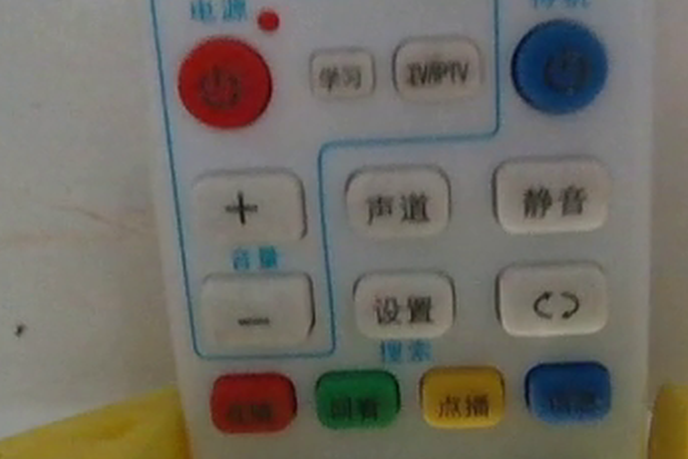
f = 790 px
**Question:** From fingertips to the white remote control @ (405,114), what's the distance?
**Answer:** 43mm

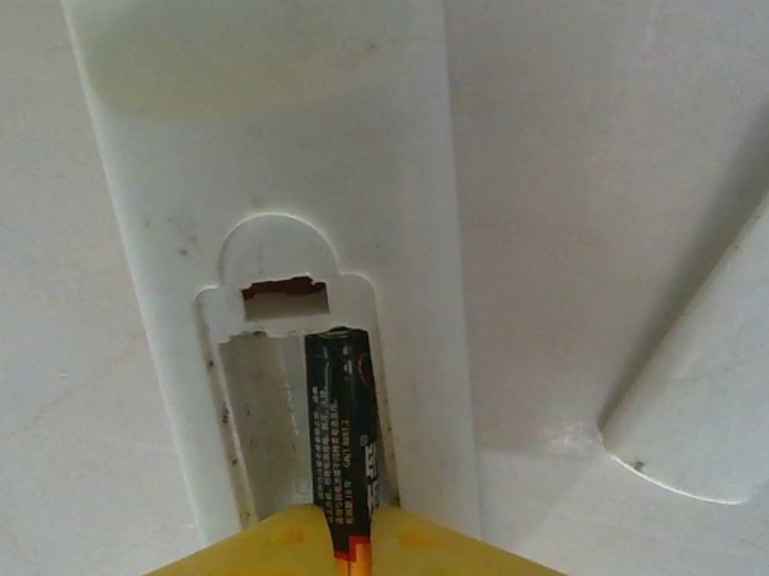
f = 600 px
**Question:** From fingertips to the battery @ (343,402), what's the distance?
**Answer:** 26mm

